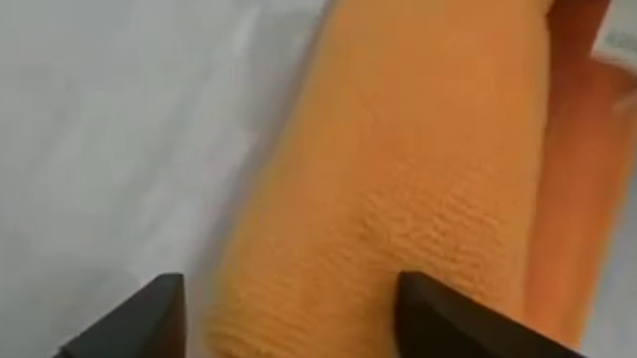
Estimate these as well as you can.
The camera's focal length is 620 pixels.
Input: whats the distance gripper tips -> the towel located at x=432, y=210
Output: 3.2 centimetres
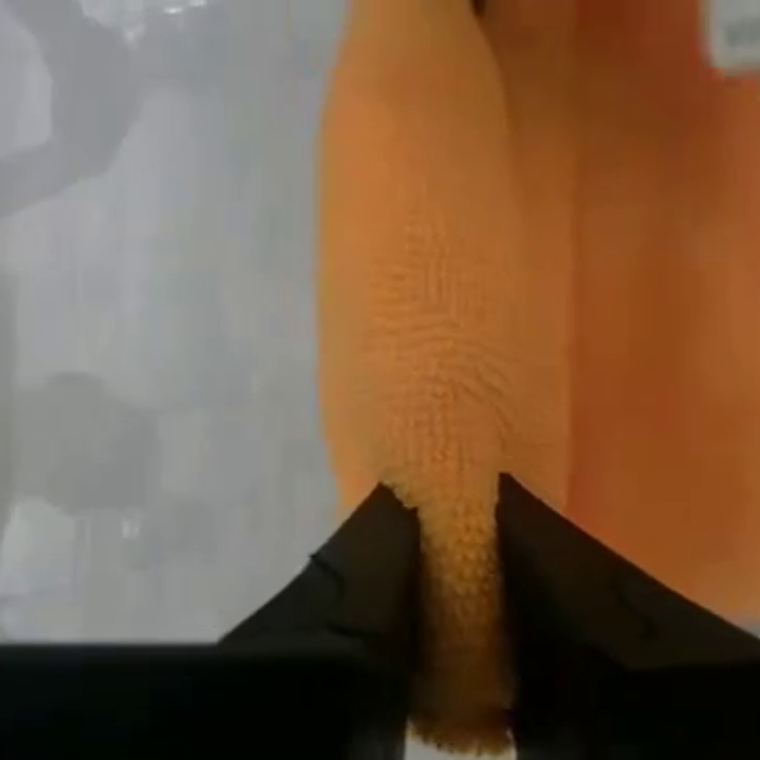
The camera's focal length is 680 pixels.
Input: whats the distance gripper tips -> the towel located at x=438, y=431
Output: 2.0 centimetres
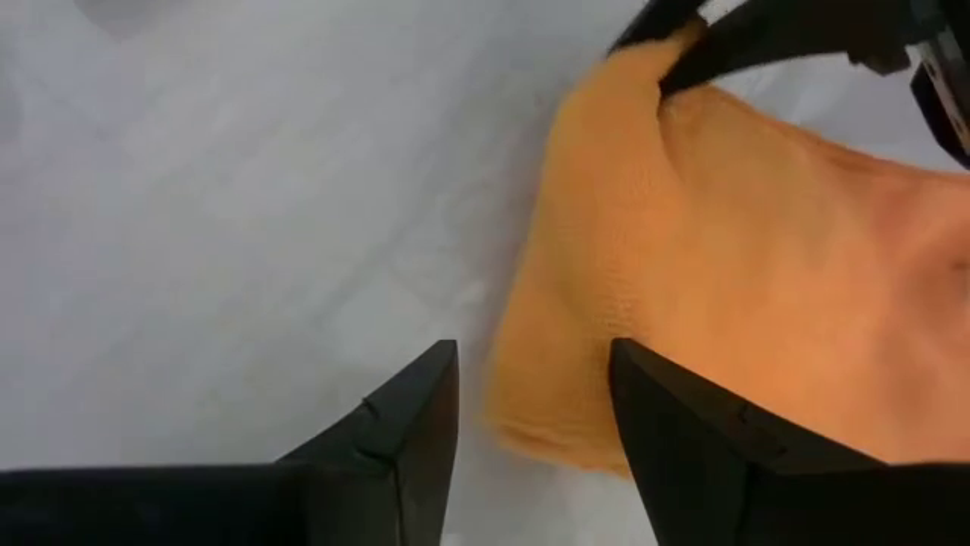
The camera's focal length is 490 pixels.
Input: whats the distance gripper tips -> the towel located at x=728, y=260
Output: 10.1 centimetres
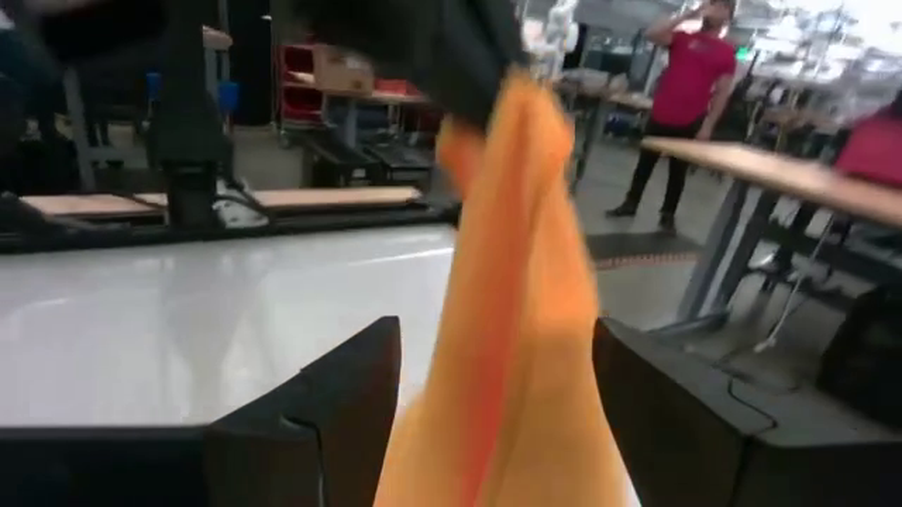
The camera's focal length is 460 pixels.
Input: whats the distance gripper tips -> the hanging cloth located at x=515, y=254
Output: 1.9 centimetres
